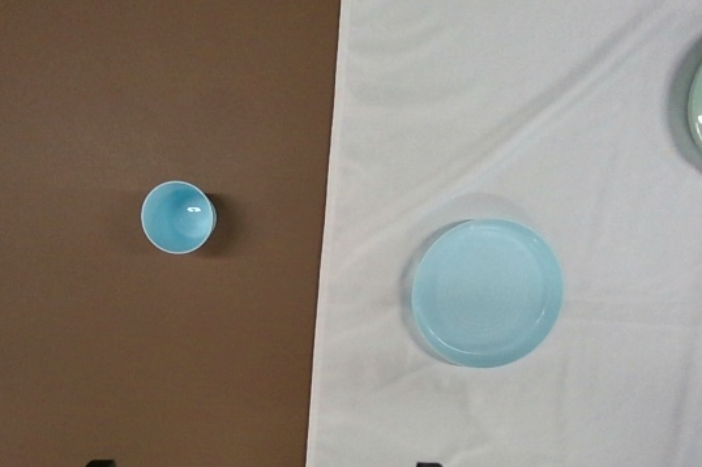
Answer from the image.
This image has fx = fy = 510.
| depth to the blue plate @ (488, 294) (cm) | 62 |
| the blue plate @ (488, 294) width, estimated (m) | 0.19 |
